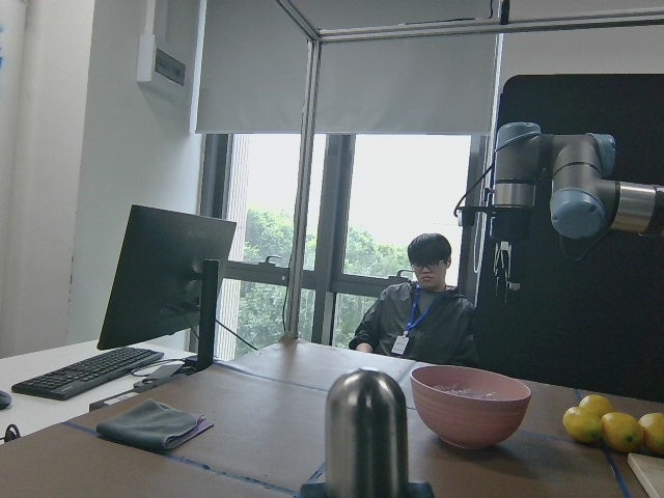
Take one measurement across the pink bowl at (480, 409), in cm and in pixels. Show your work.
Real size ≈ 16.7 cm
Opposite edges: (413, 396), (522, 418)
Size in the image = √((522 - 413)² + (418 - 396)²) = 111 px
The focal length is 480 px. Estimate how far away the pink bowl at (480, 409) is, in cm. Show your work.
Distance = focal length × real size / size in the image = 480 × 16.7 / 111 = 72.2 cm
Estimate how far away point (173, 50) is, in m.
2.76
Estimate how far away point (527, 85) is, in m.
2.31
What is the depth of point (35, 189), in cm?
225.7
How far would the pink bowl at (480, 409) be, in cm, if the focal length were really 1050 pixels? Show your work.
Distance = focal length × real size / size in the image = 1050 × 16.7 / 111 = 158.0 cm
